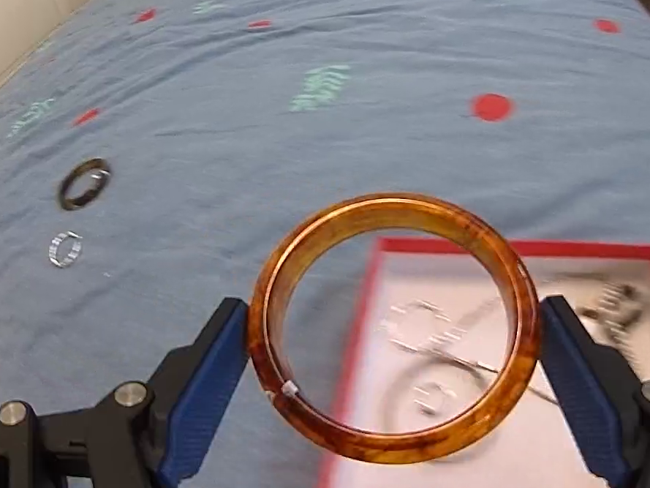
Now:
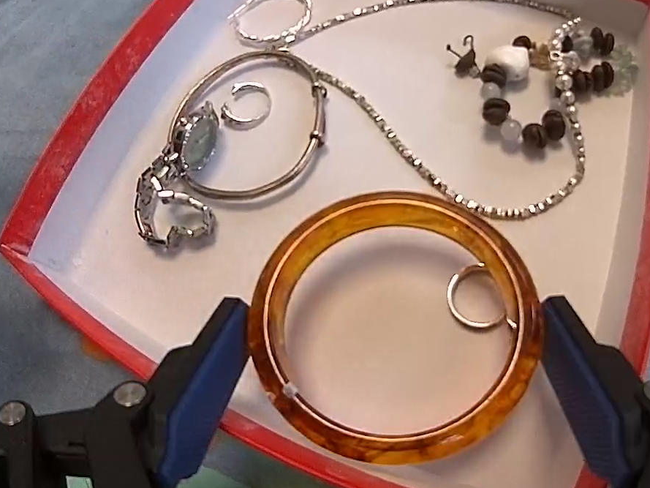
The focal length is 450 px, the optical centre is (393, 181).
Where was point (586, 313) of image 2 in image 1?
out of view
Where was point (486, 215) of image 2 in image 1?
hidden
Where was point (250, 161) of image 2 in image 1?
hidden
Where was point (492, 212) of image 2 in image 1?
hidden
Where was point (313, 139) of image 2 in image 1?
hidden
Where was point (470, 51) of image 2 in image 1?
hidden
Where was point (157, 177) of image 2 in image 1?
hidden
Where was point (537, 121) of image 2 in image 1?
hidden
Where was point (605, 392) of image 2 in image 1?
on the gripper
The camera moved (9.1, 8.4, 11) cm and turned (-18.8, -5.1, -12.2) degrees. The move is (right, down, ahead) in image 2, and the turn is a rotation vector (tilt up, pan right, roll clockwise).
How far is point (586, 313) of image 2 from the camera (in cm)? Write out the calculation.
Match in image 1: out of view, so can't triangulate
Depth ≈ 12.9 cm
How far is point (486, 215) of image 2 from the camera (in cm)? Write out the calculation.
Match in image 1: hidden, so can't triangulate
Depth ≈ 14.8 cm
